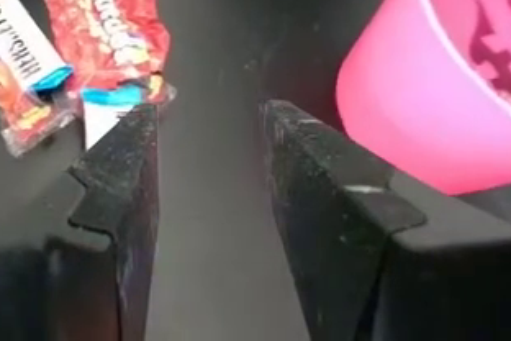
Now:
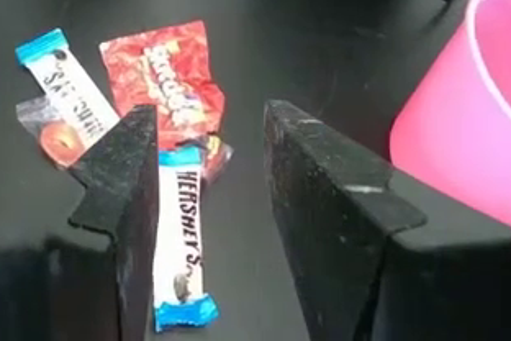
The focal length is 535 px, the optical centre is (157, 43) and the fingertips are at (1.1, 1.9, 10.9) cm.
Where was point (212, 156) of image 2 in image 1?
[153, 96]
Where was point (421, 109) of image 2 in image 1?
[369, 51]
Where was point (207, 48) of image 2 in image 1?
out of view
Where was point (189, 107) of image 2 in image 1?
[132, 46]
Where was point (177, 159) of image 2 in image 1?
[117, 99]
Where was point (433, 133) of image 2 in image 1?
[379, 77]
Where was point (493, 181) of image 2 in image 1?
[434, 121]
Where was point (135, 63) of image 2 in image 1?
[77, 0]
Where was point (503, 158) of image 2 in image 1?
[443, 97]
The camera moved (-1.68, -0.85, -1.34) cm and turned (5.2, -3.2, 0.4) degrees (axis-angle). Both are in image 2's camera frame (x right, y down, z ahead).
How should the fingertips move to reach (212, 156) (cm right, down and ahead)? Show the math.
In image 1: (153, 96)
Lens distortion: small
With the camera's turn undone = (153, 96) rotated by (-5.2, 3.2, -0.4) degrees = (184, 146)
Disparity in x = 184 − 212 = -28 px
Pixels from centre = 184 − 157 = 27 px
Depth = (focal length × move right − pixels from centre × move ahead) ÷ disparity = (535 × (-1.68) − 27 × (-1.34)) ÷ (-28) = (-898.8 − (-36.18)) ÷ (-28) = -862.62 ÷ (-28) = 30.8 cm
Right of the camera = (x − centre x) × depth ÷ focal length = (212 − 157) × 30.8 ÷ 535 = 3.2 cm
Down from the camera = (y − centre y) × depth ÷ focal length = (156 − 43) × 30.8 ÷ 535 = 6.5 cm
From the fingertips = (right, down, depth) − fingertips = (3.2, 6.5, 30.8) − (1.1, 1.9, 10.9) = (2.1, 4.6, 19.9) cm
Between the fingers? no
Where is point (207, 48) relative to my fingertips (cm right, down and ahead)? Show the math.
In image 1: out of view, so can't triangulate
Estimated depth ≈ 37.6 cm
Right of the camera = (x − centre x) × depth ÷ focal length = (207 − 157) × 37.6 ÷ 535 = 3.5 cm
Down from the camera = (y − centre y) × depth ÷ focal length = (48 − 43) × 37.6 ÷ 535 = 0.4 cm
From the fingertips = (right, down, depth) − fingertips = (3.5, 0.4, 37.6) − (1.1, 1.9, 10.9) = (2.4, -1.5, 26.7) cm
Between the fingers? no
